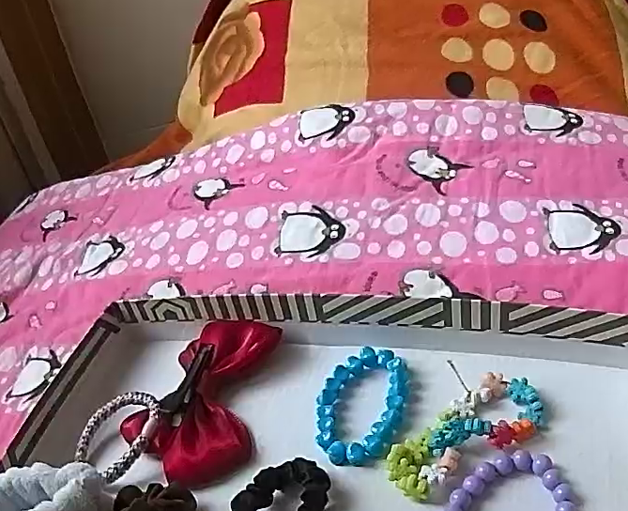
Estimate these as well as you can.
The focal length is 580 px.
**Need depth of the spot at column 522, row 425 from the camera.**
0.250 m.

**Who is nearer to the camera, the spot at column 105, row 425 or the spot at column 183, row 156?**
The spot at column 105, row 425.

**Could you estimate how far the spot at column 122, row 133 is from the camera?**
0.944 m.

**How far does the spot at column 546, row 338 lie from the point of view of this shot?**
0.287 m.

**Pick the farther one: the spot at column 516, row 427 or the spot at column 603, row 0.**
The spot at column 603, row 0.

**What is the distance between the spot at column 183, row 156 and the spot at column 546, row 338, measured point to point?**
0.424 m.

